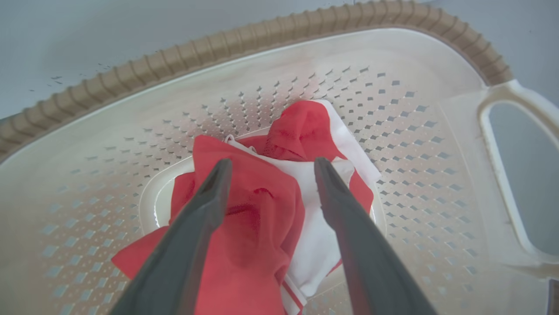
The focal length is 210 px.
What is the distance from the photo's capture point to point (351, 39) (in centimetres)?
11.7

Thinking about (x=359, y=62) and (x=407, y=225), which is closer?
(x=359, y=62)

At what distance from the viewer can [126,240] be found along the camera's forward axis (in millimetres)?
179

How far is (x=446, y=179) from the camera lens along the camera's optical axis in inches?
6.78

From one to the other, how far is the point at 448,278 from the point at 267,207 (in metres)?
0.173

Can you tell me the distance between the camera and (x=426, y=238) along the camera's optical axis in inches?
8.01

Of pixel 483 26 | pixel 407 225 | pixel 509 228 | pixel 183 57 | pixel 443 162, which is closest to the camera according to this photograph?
pixel 183 57

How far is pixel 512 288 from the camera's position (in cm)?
13.3

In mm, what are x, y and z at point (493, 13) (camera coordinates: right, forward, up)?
(313, 292, 201)

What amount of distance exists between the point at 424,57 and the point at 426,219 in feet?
0.495

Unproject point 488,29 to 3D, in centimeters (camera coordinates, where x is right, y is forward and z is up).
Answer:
(30.0, 28.9, 17.3)

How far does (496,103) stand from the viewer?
124 mm

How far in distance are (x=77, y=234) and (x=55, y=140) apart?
7.2 cm

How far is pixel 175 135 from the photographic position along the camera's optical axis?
0.170 m

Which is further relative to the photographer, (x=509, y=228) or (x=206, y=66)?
(x=509, y=228)

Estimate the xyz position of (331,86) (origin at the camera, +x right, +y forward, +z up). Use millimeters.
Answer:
(43, 173, 52)

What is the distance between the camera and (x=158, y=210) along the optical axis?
22.4cm

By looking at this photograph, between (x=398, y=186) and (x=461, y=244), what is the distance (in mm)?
72

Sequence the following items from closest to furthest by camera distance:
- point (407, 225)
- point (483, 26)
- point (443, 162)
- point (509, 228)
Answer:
point (509, 228) → point (443, 162) → point (407, 225) → point (483, 26)

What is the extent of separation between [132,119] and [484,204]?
0.794 feet

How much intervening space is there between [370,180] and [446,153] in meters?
0.093

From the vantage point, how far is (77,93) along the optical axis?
94mm

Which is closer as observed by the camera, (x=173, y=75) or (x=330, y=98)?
(x=173, y=75)
